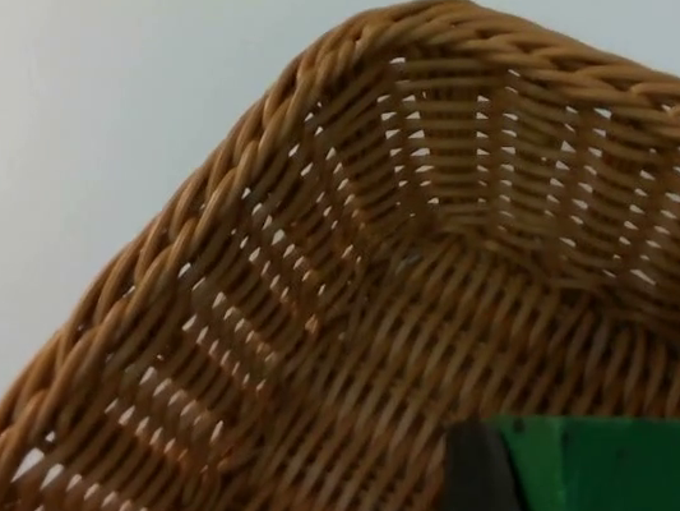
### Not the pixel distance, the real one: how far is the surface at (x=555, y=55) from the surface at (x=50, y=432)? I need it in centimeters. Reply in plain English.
Straight-line distance, the surface at (x=555, y=55) to the surface at (x=50, y=432): 14.3 cm.

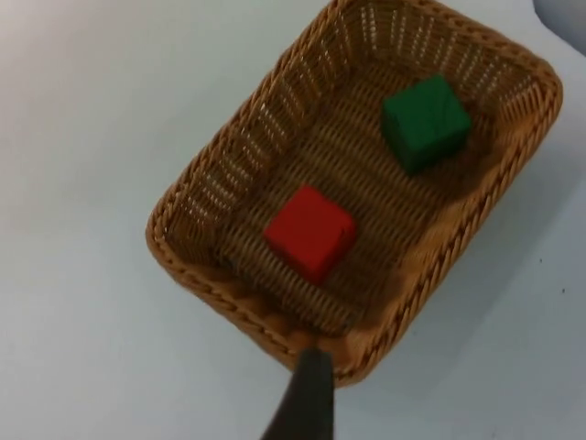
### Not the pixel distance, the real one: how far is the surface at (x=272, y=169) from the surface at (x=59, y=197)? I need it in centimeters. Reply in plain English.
Straight-line distance, the surface at (x=272, y=169) to the surface at (x=59, y=197): 19.0 cm.

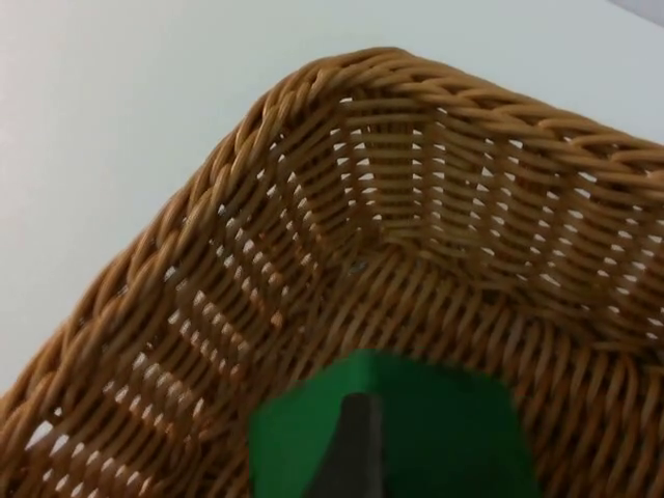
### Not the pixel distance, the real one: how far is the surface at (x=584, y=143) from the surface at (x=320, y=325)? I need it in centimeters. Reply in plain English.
Straight-line distance, the surface at (x=584, y=143) to the surface at (x=320, y=325): 10.0 cm.

